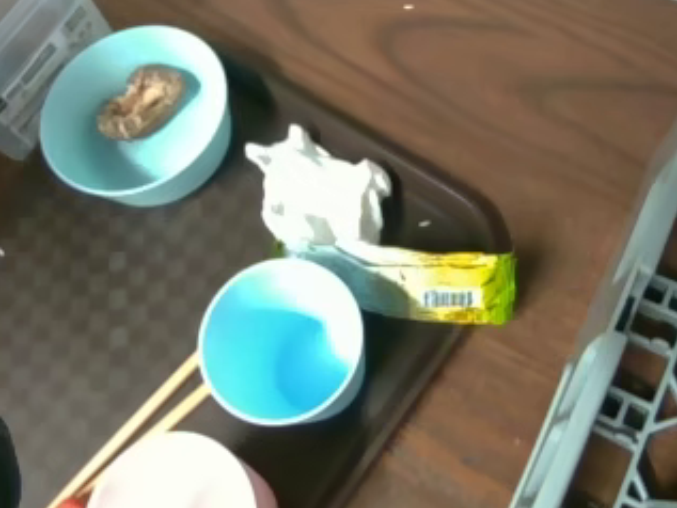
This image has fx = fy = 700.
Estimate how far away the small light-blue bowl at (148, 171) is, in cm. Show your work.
Physical span ≈ 12.2 cm
Edges: (41, 116), (229, 116)
Span in the image = 229 - 41 = 188 px
Distance = focal length * physical span / span in the image = 700 * 12.2 / 188 = 45.4 cm
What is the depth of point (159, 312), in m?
0.421
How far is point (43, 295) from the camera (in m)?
0.435
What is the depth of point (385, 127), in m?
0.454
